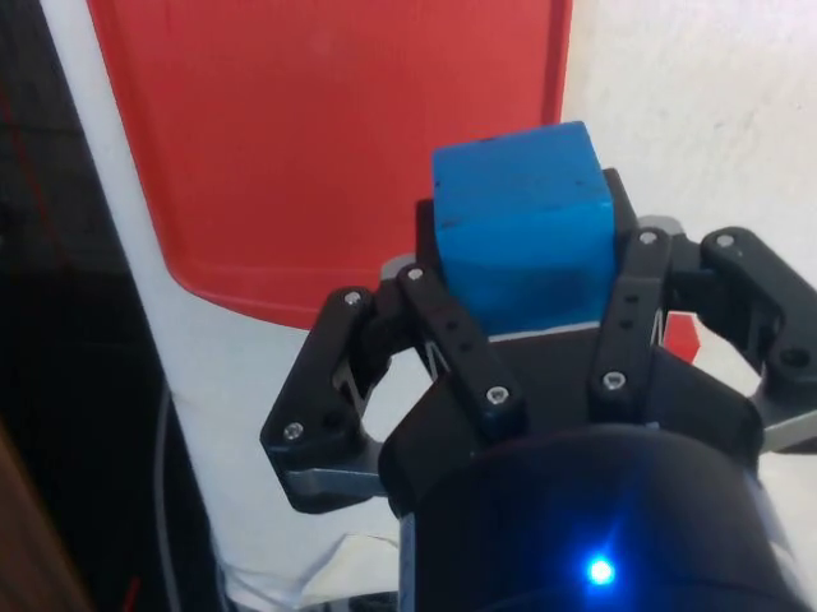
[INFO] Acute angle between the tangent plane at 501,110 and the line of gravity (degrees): 90
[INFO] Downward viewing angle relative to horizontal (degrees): 50
